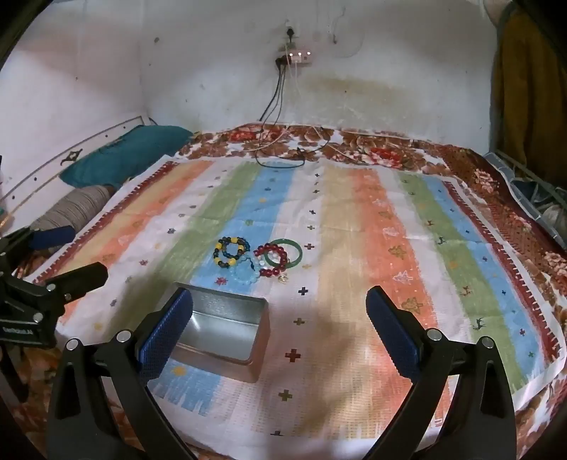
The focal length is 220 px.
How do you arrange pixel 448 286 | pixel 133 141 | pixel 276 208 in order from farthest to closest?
pixel 133 141, pixel 276 208, pixel 448 286

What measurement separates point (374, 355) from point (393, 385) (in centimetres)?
5.5

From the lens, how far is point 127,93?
87.3 centimetres

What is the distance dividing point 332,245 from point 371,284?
116mm

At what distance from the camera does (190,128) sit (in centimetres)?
111.3

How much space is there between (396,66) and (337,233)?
0.928 m

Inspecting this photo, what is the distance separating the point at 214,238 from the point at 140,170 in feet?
2.029

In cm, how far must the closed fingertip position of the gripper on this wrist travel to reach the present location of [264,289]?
23.3

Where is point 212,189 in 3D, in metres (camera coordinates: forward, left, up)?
(0.649, 0.219, 0.131)

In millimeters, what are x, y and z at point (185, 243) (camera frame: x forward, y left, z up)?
(446, 213, -27)

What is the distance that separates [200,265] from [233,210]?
0.201m

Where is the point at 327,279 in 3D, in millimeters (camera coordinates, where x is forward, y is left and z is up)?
(364, -76, -83)

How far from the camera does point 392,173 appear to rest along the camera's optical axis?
73.0 centimetres

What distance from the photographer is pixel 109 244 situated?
0.438m

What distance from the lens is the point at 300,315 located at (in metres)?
0.310

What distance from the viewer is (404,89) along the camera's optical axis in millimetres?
770

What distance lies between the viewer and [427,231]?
46.5cm

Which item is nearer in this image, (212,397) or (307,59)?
(212,397)

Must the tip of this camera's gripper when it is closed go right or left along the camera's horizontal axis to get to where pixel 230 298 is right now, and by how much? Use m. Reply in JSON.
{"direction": "left", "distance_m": 0.071}

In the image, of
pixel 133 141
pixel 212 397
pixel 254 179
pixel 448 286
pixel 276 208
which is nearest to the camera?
pixel 212 397

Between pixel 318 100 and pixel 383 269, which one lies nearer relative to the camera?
pixel 383 269

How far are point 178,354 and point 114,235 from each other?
43.3 centimetres

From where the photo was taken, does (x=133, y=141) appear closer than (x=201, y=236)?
No

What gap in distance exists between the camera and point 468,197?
0.629 meters

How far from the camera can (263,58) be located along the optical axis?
2.689 feet

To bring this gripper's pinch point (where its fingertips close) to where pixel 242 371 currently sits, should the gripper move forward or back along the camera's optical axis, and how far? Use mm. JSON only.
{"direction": "forward", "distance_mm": 72}

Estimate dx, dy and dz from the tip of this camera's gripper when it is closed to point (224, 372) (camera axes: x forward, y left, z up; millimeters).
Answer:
(88, 72, -135)
